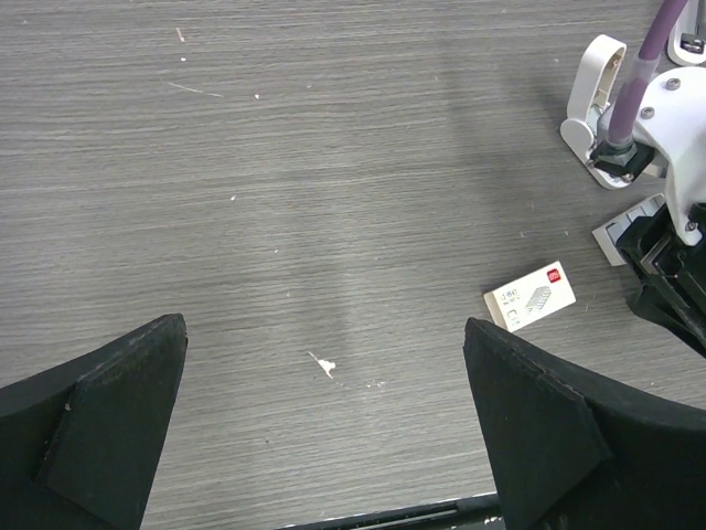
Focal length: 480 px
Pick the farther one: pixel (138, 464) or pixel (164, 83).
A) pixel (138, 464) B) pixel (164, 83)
B
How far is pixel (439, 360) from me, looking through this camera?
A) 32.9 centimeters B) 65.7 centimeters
A
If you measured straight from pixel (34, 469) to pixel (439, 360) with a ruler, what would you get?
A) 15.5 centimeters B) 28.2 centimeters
B
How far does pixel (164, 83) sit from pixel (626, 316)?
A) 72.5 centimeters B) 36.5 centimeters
B
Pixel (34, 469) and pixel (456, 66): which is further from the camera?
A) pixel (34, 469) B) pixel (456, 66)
B
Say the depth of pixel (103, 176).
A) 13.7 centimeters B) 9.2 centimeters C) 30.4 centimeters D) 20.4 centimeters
C
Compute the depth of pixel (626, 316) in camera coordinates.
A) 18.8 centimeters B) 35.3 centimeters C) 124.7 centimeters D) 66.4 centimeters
B
